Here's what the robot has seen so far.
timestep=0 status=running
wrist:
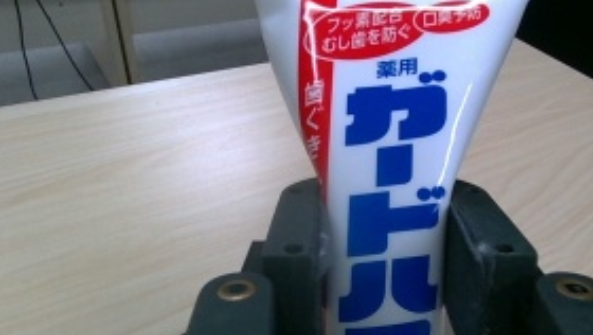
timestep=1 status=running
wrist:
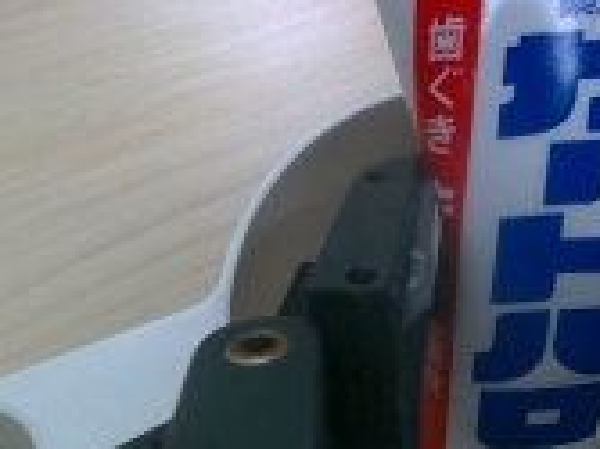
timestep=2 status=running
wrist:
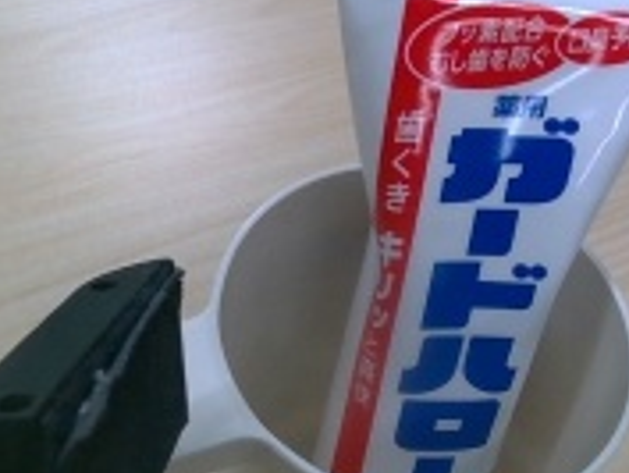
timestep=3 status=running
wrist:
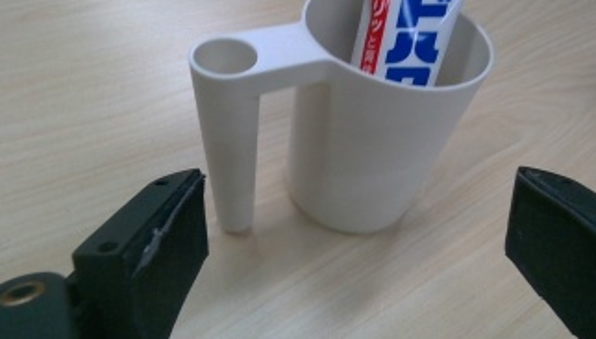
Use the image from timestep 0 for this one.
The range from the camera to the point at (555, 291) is 0.07 metres.
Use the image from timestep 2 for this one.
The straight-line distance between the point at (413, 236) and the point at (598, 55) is 0.04 metres.
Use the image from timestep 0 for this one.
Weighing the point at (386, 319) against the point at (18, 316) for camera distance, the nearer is the point at (386, 319).
